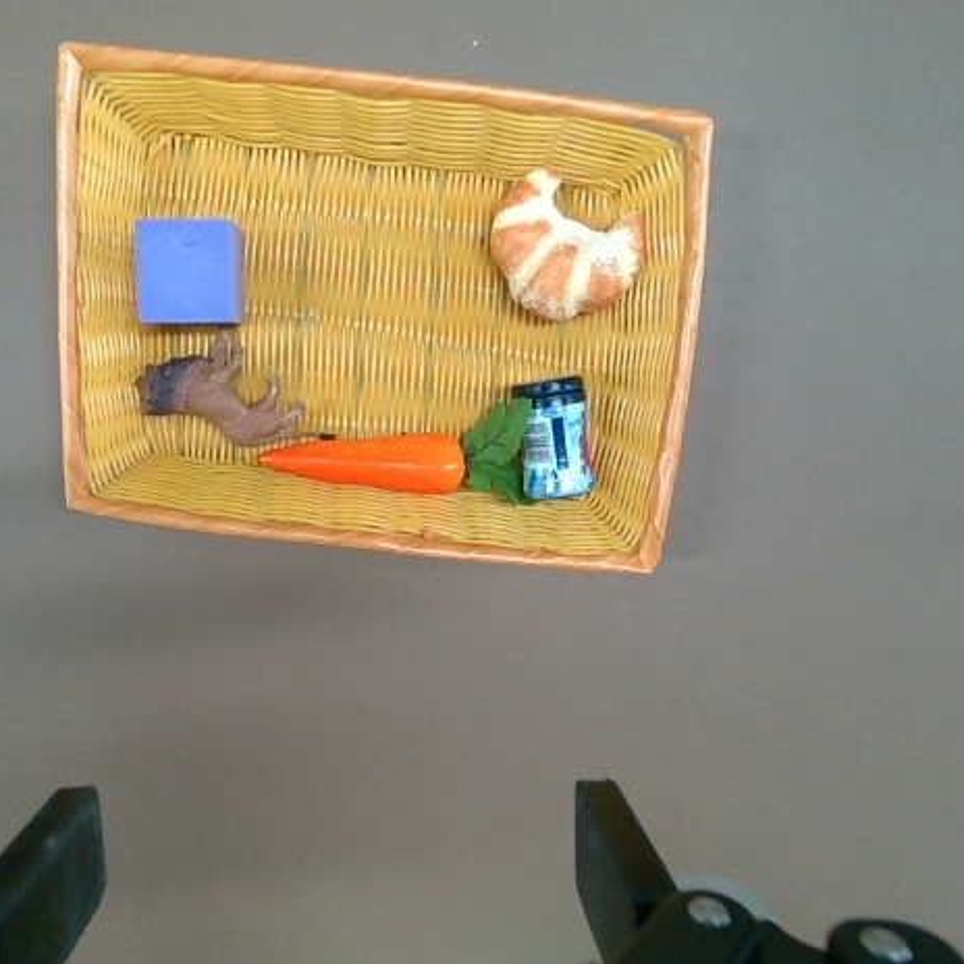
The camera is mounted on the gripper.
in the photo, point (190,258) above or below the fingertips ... above
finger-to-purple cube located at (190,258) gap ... 16.0 inches
